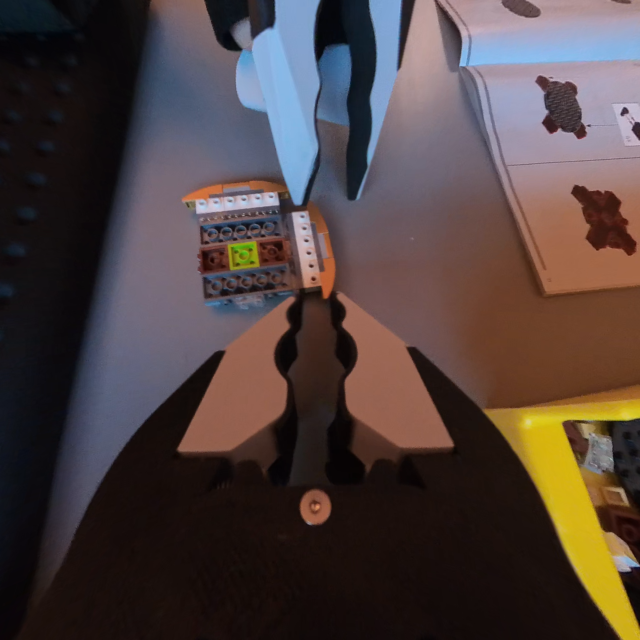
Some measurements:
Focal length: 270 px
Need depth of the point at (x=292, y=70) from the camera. 109mm
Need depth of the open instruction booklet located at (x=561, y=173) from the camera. 190mm
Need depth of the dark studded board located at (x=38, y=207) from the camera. 140mm
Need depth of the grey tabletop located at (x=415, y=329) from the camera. 156mm
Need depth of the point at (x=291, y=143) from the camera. 125mm
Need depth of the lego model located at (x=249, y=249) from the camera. 152mm
